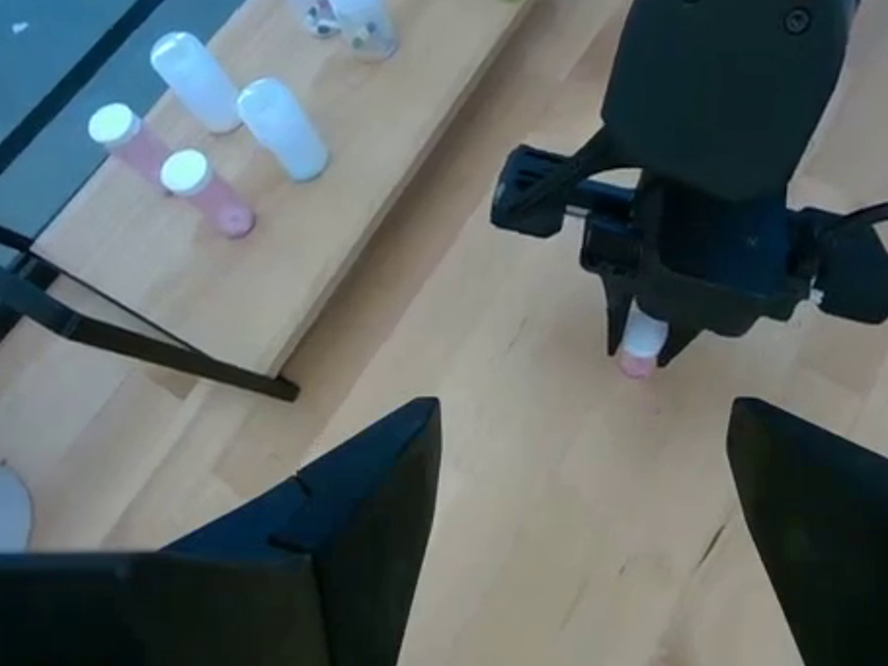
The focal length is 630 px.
**The bottle at (641, 350): nearer than 57 centimetres to the end effector's fingertips? (Y/N)**
Y

